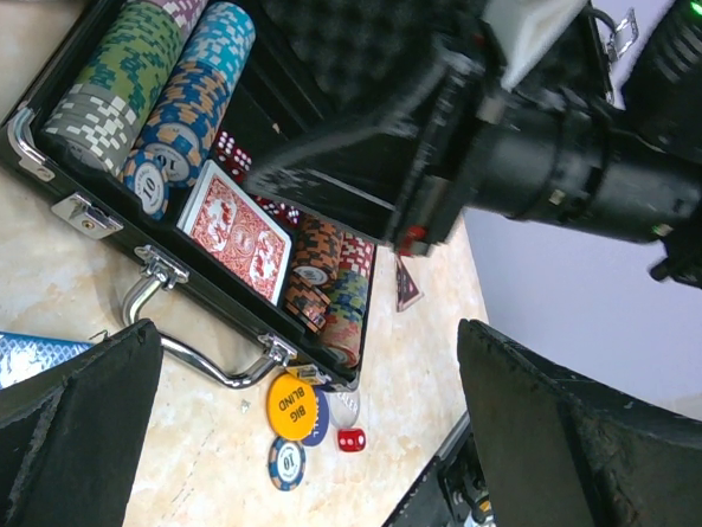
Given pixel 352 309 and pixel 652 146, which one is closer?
pixel 652 146

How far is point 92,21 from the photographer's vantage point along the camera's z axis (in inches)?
10.05

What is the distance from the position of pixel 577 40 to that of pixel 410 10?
128mm

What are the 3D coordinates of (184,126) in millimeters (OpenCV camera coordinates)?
(-96, -79, 285)

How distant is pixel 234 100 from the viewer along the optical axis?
0.385 m

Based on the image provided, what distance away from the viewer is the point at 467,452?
2.063 feet

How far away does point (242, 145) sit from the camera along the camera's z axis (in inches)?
15.05

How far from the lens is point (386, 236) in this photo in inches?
10.38

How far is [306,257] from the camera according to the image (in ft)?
1.240

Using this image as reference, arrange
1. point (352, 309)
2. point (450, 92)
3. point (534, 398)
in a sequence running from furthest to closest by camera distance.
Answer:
point (352, 309) → point (450, 92) → point (534, 398)

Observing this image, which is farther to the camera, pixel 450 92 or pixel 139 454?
pixel 450 92

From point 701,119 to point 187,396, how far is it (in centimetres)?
28.8

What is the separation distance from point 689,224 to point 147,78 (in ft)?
0.921

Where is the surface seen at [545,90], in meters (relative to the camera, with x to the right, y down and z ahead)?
(0.090, -0.081, 0.246)

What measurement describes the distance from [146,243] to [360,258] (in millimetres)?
203

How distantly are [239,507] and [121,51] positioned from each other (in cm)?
27.9

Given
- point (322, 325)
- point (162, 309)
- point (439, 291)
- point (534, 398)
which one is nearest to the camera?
point (534, 398)

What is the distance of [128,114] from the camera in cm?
24.6

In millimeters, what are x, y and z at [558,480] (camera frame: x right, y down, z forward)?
(36, 38, 92)

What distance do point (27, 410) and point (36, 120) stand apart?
0.617 ft

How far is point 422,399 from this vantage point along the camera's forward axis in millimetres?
588

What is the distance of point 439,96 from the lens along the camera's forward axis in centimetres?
21.2
